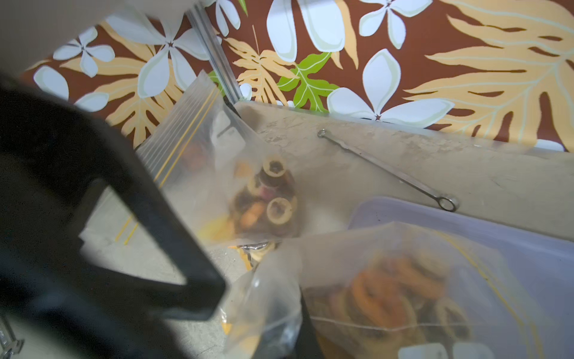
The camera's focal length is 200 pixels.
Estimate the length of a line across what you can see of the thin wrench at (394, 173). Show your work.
Physical span ≈ 23.7 cm
Endpoints: (317, 134), (458, 207)
Apparent span = √((458 - 317)² + (207 - 134)²) = 159 px
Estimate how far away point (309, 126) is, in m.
0.424
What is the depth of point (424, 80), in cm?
30.5
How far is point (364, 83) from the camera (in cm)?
37.1
